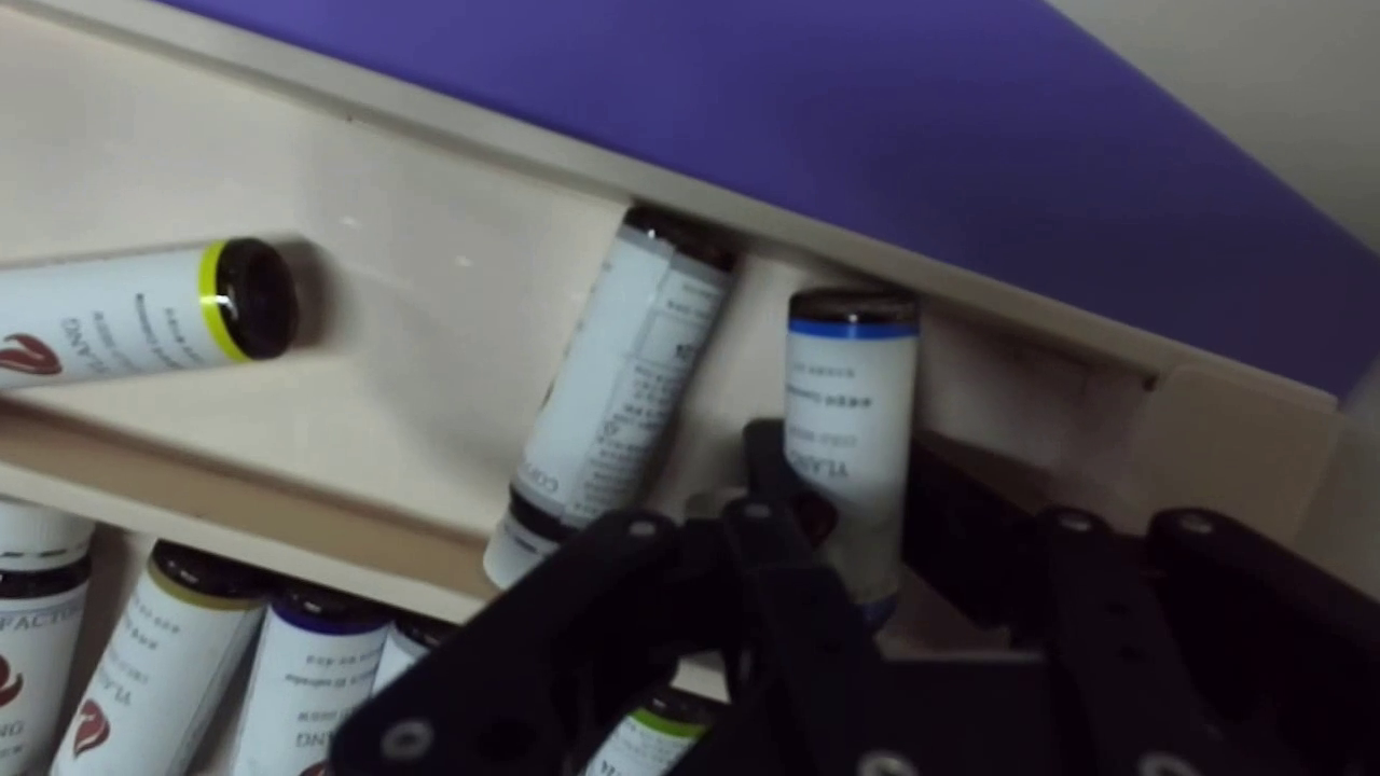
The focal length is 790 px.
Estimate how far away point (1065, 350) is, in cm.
16.0
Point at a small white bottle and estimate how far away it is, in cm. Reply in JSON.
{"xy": [323, 637], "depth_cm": 15.7}
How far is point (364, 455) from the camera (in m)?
0.170
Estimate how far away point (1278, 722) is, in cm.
10.1
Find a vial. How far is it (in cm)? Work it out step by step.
Pixel: (659, 292)
Edges: (552, 388), (661, 435)
Apparent size = √((661 − 552)² + (435 − 388)²) = 119 px
Real size ≈ 2.3 cm
Distance = focal length × real size ÷ apparent size = 790 × 2.3 ÷ 119 = 15.3 cm
